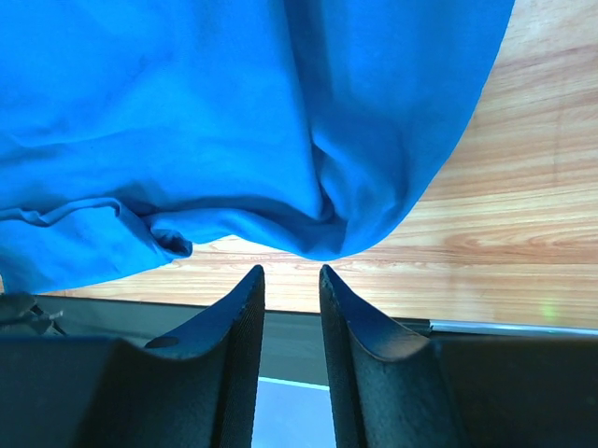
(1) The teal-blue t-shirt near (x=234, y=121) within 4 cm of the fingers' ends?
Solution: No.
